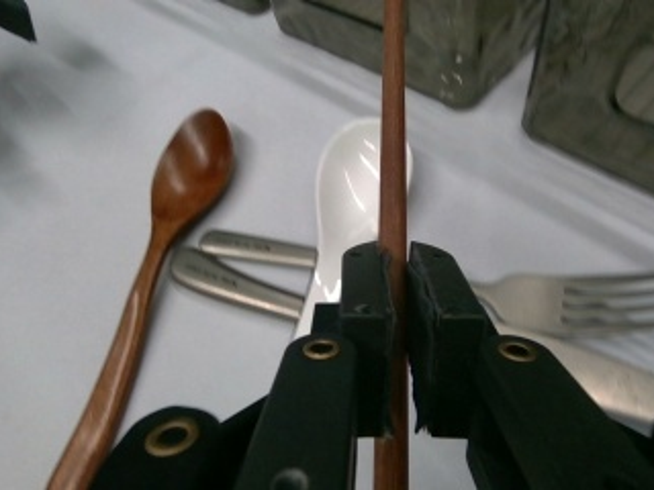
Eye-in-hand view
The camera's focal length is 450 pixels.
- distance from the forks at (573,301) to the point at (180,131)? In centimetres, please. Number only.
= 19.6
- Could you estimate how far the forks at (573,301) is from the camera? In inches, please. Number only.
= 6.0
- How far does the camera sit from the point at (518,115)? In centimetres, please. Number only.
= 20.7
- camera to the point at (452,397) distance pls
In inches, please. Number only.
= 2.8
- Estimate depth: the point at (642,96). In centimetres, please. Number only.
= 14.5
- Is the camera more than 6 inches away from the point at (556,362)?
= No
